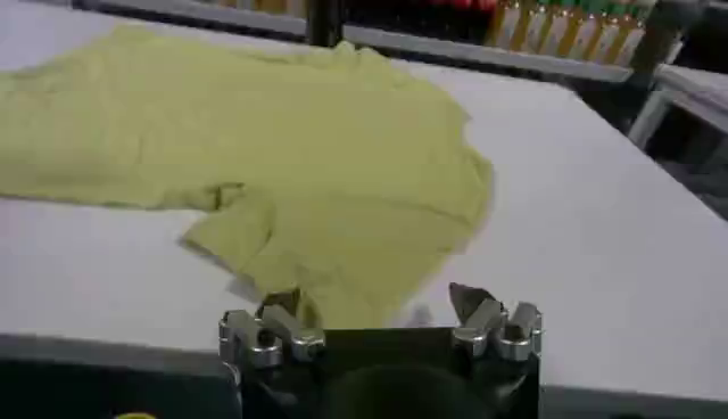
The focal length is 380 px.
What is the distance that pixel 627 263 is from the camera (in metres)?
0.306

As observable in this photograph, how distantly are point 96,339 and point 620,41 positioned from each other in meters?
1.401

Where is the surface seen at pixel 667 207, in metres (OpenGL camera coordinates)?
(0.312, 0.010, -0.389)

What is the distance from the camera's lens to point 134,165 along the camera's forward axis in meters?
0.306

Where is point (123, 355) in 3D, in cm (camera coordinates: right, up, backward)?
(-12.8, -7.2, -19.4)

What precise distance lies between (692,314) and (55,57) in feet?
2.295

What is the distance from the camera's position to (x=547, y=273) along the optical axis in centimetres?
28.2

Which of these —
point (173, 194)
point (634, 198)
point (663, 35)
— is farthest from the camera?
point (663, 35)

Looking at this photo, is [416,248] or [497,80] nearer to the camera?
[416,248]

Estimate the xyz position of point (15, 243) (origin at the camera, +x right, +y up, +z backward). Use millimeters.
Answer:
(-219, -16, -231)

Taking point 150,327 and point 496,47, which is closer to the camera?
point 150,327

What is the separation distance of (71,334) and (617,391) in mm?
298

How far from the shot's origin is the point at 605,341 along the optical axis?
239mm

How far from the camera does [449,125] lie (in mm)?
457

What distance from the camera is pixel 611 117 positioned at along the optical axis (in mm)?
1242

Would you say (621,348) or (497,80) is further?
(497,80)

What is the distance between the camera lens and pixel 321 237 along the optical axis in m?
0.272

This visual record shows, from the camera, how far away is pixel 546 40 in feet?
3.652

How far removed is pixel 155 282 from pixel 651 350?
0.313 metres

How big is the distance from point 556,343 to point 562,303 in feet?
0.123

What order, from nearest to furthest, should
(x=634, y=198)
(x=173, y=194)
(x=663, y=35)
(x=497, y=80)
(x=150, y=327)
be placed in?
(x=150, y=327) < (x=173, y=194) < (x=634, y=198) < (x=497, y=80) < (x=663, y=35)

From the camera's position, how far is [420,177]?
35.5cm

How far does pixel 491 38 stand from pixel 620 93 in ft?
1.556
